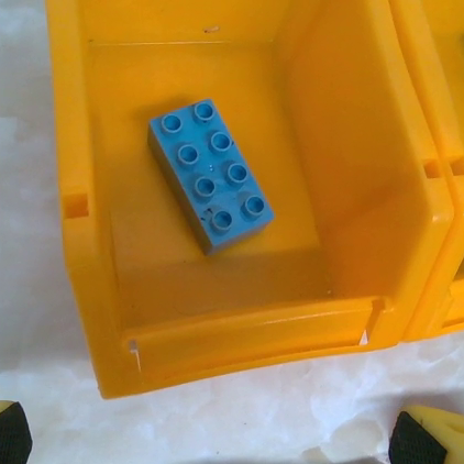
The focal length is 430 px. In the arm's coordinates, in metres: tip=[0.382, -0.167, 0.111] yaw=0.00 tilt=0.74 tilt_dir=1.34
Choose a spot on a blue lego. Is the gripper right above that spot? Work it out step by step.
Blue lego: pixel (223, 202)
Going straight down, the gripper lands at: (161, 404)
Gap right in the picture ~ 0.021 m
Gap up in the picture ~ 0.084 m
Picture right, in the arm's axes = (cos(yaw), sin(yaw)) = (cos(0.00), sin(0.00)) = (1.000, 0.000)
Picture up, in the arm's axes = (-sin(yaw), cos(yaw)) = (0.000, 1.000)
Move = gap right * picture right + gap up * picture up = 0.021 * (1.000, 0.000) + 0.084 * (0.000, 1.000) = (0.021, 0.084) m
Target = tip + move = (0.382, -0.167) + (0.021, 0.084) = (0.403, -0.083) m
Distance to move = sqrt(0.021**2 + 0.084**2) = 0.087 m
Lined up (within 0.02 m)? 0.087 >= 0.02, so no
